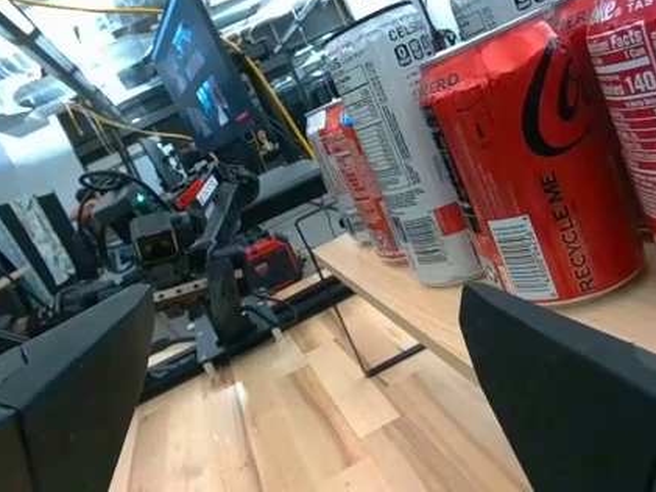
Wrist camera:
Operator: If the red can near (507, 100) is pushed straight away from the Coke can near (374, 53), which way does the red can near (507, 100) slide in the image, left or right?
Robot: right
Operator: Which direction, left or right, would the Coke can near (374, 53) need to go to end up on the other side of the red can near (507, 100) as seen by the camera?
Robot: right
